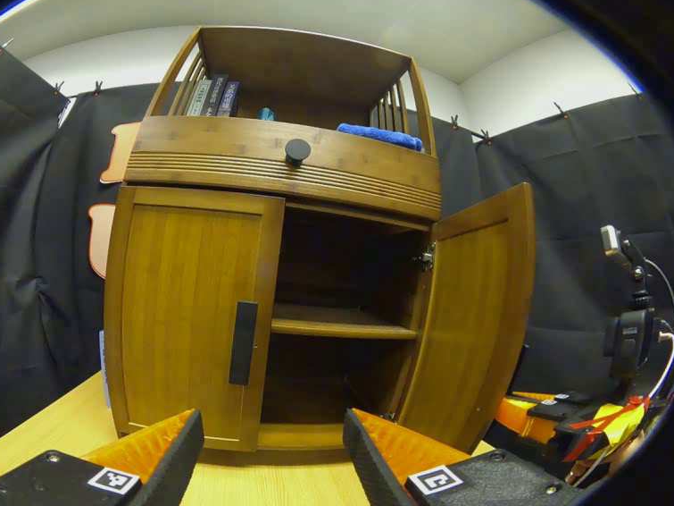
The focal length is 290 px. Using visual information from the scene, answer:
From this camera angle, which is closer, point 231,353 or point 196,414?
point 196,414

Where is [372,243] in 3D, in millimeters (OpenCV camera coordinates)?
(98, -29, 774)

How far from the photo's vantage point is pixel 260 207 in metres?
0.408

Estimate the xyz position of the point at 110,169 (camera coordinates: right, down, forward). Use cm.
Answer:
(-80.6, -37.8, 76.8)

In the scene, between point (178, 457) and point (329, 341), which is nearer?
point (178, 457)

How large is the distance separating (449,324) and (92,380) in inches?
39.00

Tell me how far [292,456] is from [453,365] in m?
0.434

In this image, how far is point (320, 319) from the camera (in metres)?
0.547

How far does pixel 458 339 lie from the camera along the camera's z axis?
37.8 cm

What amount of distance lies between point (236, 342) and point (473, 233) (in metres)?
0.386

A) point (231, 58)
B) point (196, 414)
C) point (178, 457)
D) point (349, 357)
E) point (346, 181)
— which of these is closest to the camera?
point (178, 457)

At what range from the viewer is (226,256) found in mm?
390

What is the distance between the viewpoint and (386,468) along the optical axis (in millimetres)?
81

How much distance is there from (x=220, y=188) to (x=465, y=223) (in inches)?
14.89

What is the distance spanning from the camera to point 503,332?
0.295 meters

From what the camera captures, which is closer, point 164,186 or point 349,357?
point 164,186

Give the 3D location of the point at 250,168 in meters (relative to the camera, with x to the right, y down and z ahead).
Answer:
(-0.128, -0.150, 0.409)

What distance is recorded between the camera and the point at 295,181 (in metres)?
0.426

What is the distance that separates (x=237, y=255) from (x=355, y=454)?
34.4 cm

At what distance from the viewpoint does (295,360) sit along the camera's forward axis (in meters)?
0.785

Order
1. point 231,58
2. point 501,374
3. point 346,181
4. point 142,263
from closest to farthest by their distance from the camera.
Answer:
1. point 501,374
2. point 142,263
3. point 346,181
4. point 231,58

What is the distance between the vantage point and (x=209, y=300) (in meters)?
0.379

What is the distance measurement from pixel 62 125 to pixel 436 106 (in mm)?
1832
